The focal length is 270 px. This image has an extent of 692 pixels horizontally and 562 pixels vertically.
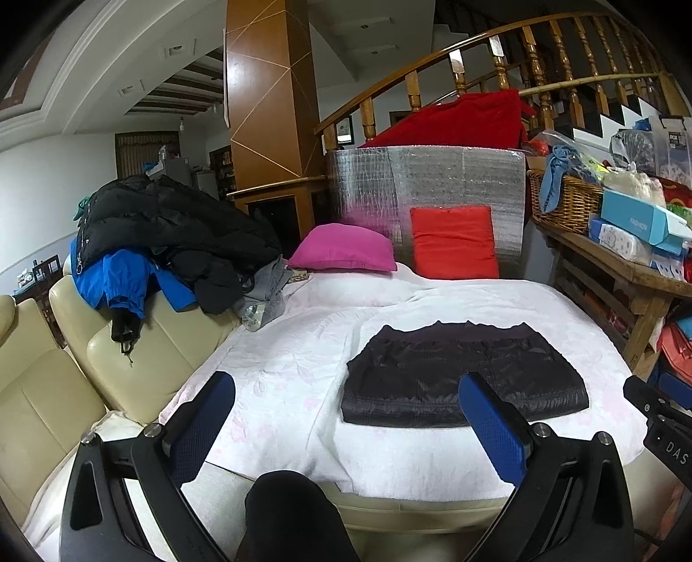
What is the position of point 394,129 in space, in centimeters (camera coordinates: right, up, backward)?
(24.2, 81.0, -108.5)

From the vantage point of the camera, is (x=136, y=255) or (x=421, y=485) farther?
(x=136, y=255)

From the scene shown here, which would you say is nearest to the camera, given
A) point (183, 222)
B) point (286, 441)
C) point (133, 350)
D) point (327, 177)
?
point (286, 441)

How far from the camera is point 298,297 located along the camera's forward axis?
0.976m

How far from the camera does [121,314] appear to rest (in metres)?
0.492

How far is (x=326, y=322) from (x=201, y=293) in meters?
0.396

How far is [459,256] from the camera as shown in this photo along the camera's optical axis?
1.077 metres

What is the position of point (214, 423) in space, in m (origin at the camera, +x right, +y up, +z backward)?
(-0.051, -0.050, -0.088)

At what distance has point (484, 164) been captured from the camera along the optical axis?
101.9 cm

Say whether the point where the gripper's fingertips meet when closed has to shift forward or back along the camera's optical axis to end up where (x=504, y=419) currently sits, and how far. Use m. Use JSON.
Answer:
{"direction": "back", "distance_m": 0.058}

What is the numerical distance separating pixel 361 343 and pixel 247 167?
100.9 centimetres

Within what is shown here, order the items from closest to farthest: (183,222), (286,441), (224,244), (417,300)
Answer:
(286,441)
(183,222)
(224,244)
(417,300)

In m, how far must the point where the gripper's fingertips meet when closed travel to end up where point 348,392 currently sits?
0.376

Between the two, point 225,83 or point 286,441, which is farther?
point 225,83

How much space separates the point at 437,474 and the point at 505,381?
20.9cm

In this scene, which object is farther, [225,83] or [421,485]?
[225,83]

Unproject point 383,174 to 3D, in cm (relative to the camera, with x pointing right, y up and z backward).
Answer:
(19.2, 60.2, -119.0)

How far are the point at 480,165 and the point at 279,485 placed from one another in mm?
1364

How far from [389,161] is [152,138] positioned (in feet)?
14.774

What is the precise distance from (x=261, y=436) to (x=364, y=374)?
25.0 cm

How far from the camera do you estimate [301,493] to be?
0.859ft

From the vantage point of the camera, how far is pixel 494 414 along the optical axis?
7.7cm

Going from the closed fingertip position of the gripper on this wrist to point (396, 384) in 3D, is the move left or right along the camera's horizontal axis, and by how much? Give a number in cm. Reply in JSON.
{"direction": "right", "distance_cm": 9.7}

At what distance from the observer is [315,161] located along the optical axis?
3.970 ft

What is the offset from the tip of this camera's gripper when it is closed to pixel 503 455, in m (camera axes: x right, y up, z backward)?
(0.054, -0.018, 0.065)

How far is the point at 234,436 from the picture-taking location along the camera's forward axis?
468 millimetres

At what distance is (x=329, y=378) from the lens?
59.0cm
